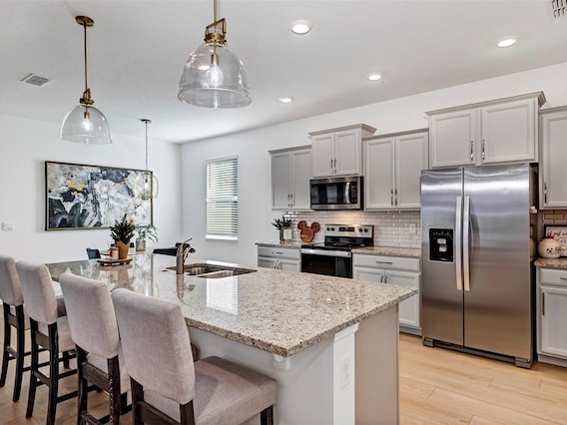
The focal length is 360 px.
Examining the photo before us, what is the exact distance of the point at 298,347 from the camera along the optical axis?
46.3 inches

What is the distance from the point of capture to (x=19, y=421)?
239cm

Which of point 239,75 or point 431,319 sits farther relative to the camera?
point 431,319

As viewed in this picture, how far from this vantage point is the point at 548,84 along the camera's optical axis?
348cm

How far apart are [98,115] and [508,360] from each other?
4062 mm

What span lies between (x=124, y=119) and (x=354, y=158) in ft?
11.5

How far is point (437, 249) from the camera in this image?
11.7ft

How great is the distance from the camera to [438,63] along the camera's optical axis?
3415 millimetres

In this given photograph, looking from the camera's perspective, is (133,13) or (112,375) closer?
(112,375)

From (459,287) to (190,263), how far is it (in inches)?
97.5

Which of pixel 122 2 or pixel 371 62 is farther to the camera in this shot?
pixel 371 62

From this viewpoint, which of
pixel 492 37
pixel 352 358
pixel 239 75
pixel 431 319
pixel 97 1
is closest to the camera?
pixel 352 358

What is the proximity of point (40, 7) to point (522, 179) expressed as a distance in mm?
3922

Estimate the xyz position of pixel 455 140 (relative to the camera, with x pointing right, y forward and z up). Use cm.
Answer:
(169, 355, 71)

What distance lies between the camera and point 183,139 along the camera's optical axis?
6.97m

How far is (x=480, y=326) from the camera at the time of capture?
330 centimetres

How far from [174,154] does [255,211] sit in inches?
96.1

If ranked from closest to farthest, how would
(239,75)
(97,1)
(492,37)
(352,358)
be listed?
(352,358)
(239,75)
(97,1)
(492,37)

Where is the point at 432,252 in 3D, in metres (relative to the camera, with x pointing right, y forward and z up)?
(1.48, 3.58, -0.40)

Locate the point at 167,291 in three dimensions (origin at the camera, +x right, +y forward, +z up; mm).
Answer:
(-642, 2023, -438)

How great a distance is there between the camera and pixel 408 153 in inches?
159

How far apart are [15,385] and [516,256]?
4.06 m

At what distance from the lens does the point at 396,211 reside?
4.37m
